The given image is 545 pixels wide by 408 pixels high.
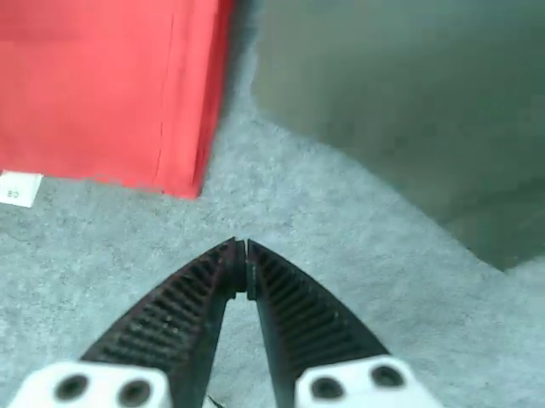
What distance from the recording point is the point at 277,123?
191 mm

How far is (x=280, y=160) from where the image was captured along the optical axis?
0.648ft

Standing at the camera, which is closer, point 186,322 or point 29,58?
point 186,322

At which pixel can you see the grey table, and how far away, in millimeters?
[358,254], 217 millimeters

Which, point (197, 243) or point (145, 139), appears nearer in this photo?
point (145, 139)

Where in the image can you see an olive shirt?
(400,102)

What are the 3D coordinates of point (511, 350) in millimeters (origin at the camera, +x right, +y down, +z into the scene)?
(152, 95, 241)

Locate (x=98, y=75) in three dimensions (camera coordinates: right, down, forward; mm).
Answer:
(-77, -56, 176)

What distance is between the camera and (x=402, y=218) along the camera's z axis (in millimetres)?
210

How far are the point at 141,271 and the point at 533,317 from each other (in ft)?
0.77

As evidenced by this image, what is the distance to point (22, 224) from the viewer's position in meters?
0.21

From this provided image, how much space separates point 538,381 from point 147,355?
10.89 inches

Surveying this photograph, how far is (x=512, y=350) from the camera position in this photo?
24.1 cm

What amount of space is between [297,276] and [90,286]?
156 mm

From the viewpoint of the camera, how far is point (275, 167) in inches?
7.83

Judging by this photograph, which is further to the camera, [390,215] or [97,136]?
[390,215]

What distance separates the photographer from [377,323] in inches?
9.19

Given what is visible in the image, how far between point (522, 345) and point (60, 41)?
305mm

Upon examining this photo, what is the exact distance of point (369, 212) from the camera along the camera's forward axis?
20.9 cm
